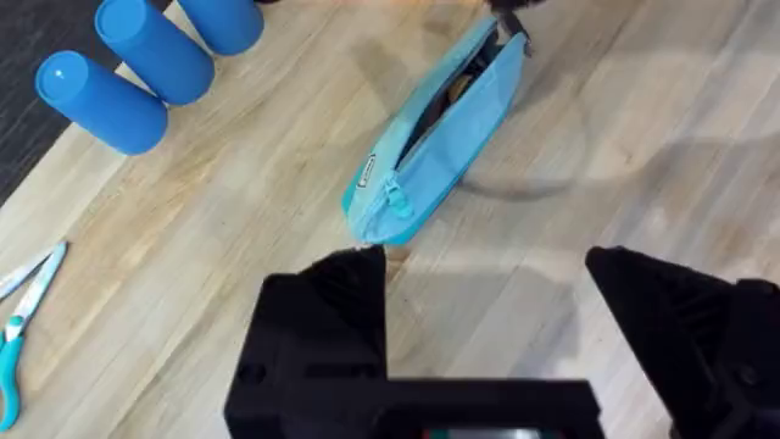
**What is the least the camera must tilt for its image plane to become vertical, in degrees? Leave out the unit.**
77

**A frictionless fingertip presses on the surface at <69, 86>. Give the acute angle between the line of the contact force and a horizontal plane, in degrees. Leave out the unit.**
88

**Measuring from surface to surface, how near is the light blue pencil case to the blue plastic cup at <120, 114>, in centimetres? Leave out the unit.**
22

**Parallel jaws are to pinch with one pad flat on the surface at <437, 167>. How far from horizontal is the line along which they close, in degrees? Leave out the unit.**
18

